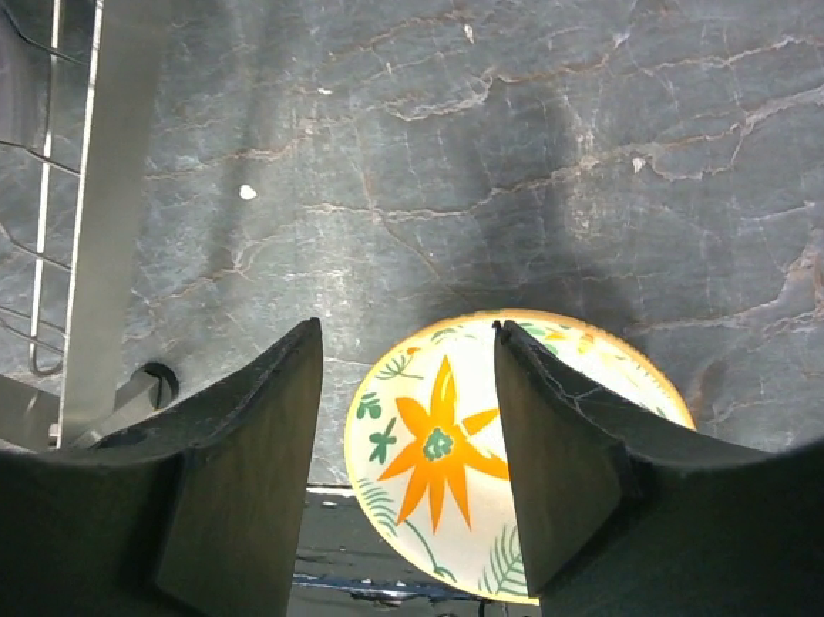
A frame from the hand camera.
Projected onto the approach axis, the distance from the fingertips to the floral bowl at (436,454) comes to 9 mm.
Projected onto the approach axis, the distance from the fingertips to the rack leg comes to 52 mm.
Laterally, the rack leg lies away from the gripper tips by 93 mm left.
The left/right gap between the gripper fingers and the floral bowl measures 11 mm right.
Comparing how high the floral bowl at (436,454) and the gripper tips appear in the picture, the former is lower.
